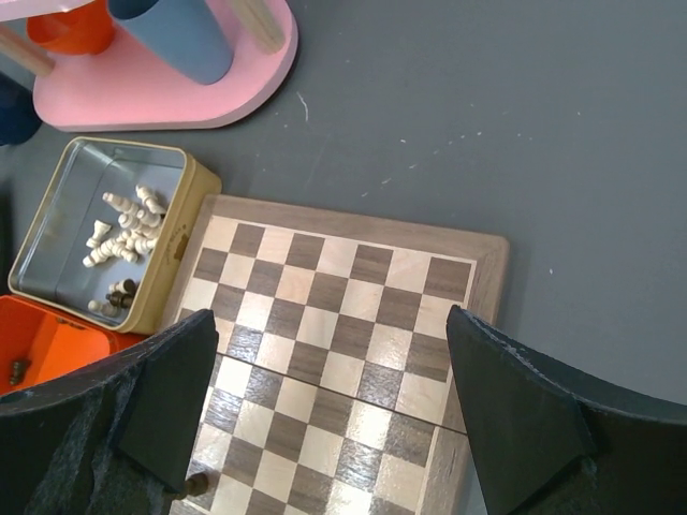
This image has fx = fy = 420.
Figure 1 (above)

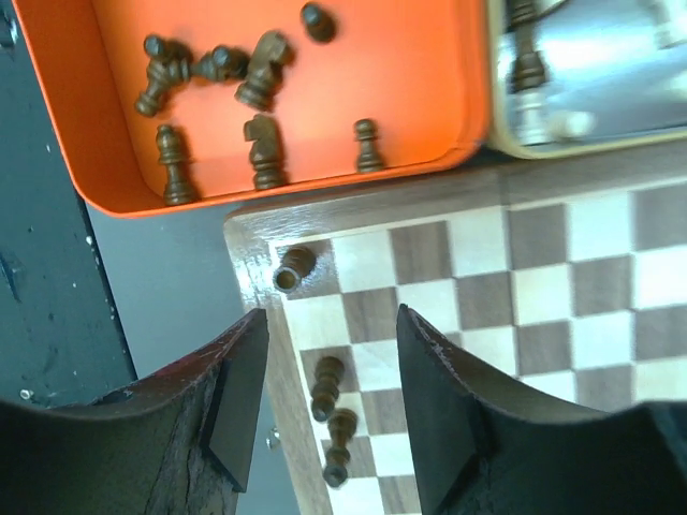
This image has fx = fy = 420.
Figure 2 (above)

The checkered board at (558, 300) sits 0.215 m from the camera.
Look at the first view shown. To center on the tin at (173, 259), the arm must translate left.
